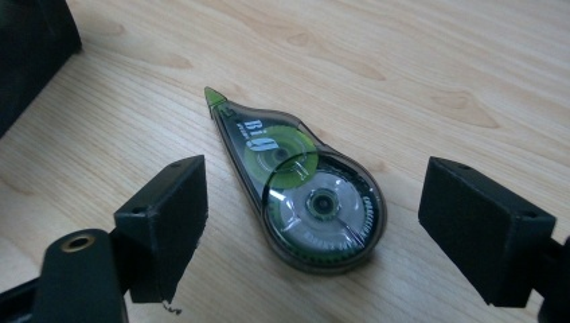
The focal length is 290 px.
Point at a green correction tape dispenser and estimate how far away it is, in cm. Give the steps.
Pixel: (313, 191)
Edge pixels: (247, 192), (337, 151)
Apparent size = √((337 - 247)² + (192 - 151)²) = 99 px
Physical size ≈ 4.1 cm
Distance = focal length · physical size / apparent size = 290 · 4.1 / 99 = 12.0 cm
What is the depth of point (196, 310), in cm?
10.2
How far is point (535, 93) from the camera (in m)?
0.178
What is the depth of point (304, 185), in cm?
11.6
